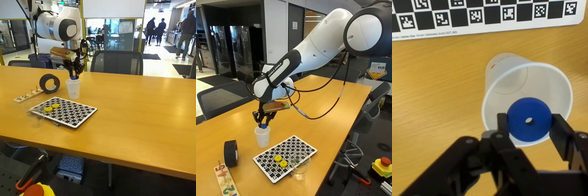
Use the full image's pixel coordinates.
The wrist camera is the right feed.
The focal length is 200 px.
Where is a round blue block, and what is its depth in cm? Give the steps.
Position in the image: (529, 107)
Edges: (528, 97), (530, 142)
Span in the image = √((530 - 528)² + (142 - 97)²) = 45 px
Real span ≈ 3.9 cm
Distance = focal length × real span / span in the image = 200 × 3.9 / 45 = 17.3 cm
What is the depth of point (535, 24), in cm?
25.5
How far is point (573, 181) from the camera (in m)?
0.090
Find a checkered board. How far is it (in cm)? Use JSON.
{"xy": [481, 28], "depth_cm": 24.8}
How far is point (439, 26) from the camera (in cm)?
23.9
